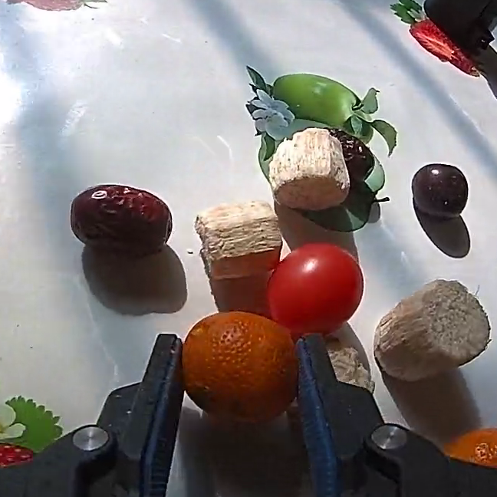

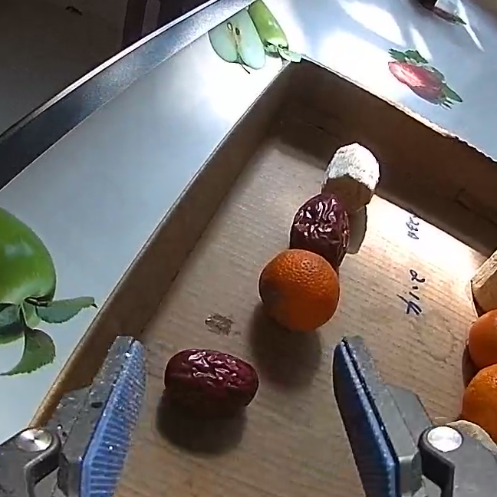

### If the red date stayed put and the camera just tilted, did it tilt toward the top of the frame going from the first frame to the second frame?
yes

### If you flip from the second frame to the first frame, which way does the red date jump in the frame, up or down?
up

